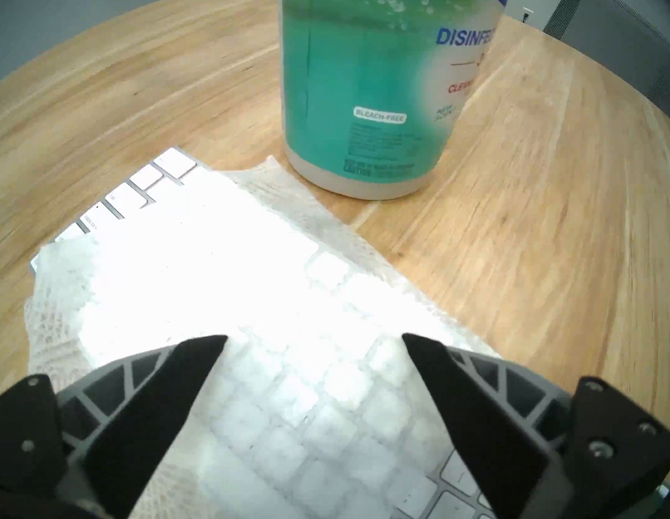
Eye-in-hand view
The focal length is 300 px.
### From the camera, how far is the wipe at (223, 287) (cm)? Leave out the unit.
13.6

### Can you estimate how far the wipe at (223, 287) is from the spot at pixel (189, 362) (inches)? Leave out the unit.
2.0

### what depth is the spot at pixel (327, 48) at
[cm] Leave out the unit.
11.5

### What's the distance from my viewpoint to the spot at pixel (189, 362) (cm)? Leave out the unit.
8.8

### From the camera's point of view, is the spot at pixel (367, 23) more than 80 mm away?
Yes

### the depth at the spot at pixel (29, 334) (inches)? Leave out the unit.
4.5

